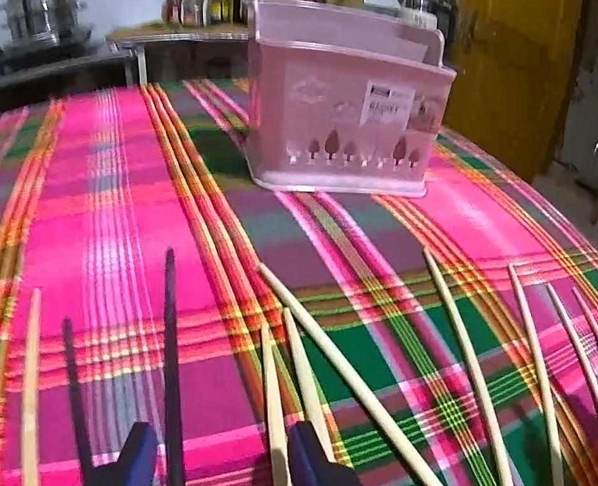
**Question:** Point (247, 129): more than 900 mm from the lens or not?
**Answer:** no

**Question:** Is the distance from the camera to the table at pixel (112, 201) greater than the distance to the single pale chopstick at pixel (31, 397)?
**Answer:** yes

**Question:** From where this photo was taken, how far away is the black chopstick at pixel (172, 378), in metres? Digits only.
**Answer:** 0.146

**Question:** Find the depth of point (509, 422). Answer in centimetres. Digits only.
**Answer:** 15.4

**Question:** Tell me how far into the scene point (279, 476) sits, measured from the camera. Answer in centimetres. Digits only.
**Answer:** 12.0

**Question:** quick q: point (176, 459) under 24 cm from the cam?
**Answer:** yes

